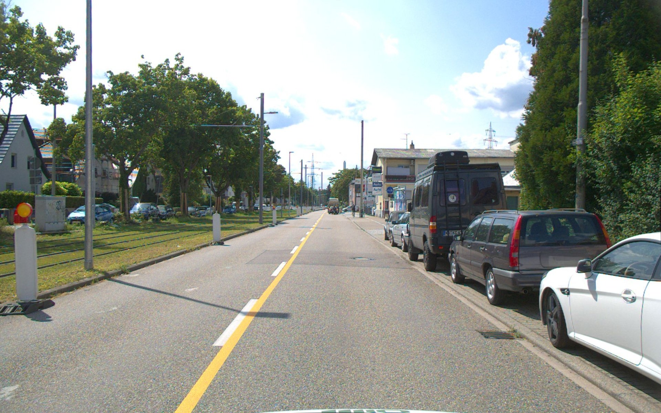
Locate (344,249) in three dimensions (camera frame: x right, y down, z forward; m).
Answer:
(0.30, 1.55, 19.43)

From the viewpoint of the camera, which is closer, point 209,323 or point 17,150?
point 209,323

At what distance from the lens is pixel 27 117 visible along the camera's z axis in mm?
51314

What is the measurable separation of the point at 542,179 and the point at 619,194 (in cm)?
359

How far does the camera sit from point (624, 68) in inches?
796

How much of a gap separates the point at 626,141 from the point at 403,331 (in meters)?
13.6

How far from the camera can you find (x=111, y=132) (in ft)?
119

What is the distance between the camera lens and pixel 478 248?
8.40m

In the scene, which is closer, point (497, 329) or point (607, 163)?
point (497, 329)

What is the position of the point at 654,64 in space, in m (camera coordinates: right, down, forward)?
(10.68, -4.42, 18.64)

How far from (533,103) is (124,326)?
20.2 metres

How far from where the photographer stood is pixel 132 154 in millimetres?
36762

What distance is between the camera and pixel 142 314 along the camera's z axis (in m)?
7.44

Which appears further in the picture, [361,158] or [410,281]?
[361,158]

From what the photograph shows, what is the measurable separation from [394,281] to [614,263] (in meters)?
6.45

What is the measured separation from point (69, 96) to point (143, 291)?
21.5 metres

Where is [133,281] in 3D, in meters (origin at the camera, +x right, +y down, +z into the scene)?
(-3.96, 1.46, 10.90)

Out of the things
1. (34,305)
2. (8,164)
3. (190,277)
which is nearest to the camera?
(34,305)

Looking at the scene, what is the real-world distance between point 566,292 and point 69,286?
8339mm

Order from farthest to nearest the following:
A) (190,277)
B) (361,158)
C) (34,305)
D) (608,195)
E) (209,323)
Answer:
1. (361,158)
2. (608,195)
3. (190,277)
4. (34,305)
5. (209,323)

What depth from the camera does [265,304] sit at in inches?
324

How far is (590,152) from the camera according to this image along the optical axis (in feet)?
64.7

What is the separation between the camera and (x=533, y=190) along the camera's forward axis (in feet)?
77.3
